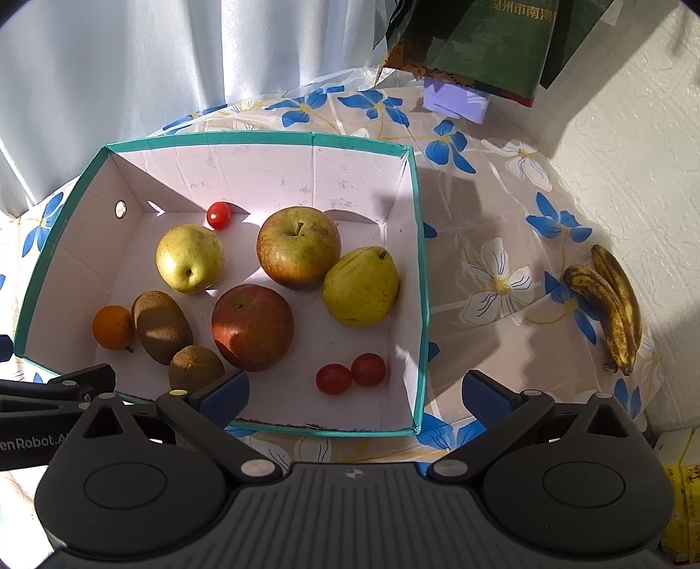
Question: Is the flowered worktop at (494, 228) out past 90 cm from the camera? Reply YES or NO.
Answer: NO

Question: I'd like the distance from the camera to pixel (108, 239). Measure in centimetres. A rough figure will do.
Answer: About 26 cm

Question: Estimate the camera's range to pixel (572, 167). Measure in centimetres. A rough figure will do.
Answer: About 38 cm

